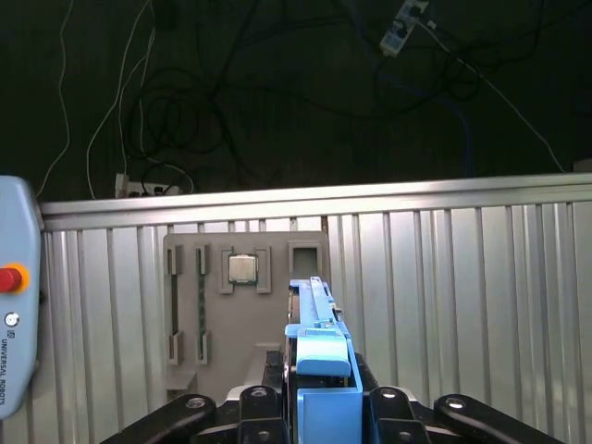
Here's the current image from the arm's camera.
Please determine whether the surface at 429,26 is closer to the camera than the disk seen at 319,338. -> No.
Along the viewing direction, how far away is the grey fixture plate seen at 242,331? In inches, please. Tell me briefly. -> 18.3 inches from the camera.
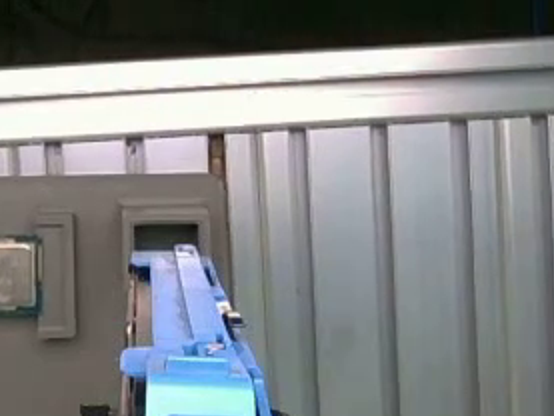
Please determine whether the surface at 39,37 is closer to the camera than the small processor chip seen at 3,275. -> No.
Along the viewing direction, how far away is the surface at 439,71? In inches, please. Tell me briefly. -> 15.8 inches from the camera.
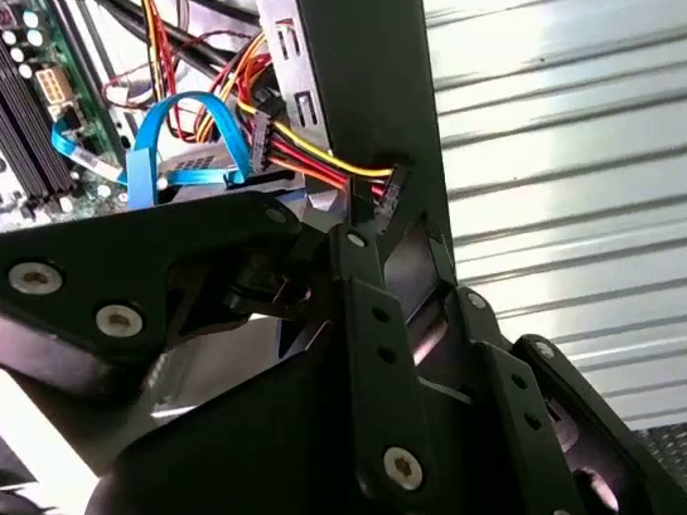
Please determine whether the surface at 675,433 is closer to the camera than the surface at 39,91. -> No.
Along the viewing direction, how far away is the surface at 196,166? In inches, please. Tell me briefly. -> 11.0 inches from the camera.
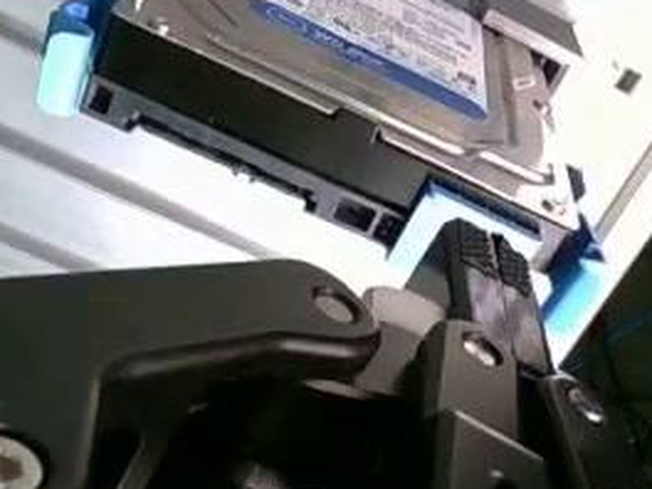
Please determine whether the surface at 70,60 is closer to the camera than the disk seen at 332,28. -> Yes.
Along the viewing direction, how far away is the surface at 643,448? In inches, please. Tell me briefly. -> 55.4 inches from the camera.
